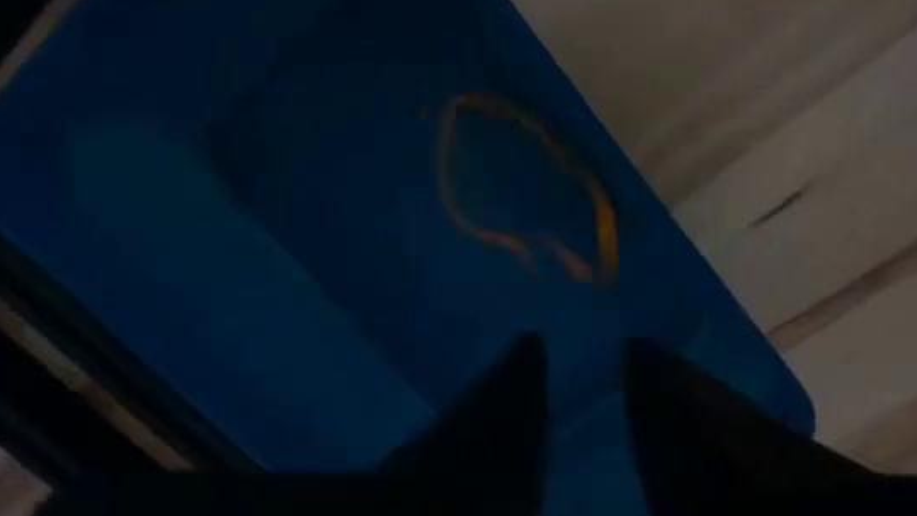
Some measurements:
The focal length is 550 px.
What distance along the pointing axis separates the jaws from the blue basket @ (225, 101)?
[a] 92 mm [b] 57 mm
a

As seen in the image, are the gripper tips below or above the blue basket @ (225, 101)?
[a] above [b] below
b

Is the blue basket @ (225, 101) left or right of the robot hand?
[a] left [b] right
a

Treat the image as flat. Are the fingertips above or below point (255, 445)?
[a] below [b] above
b

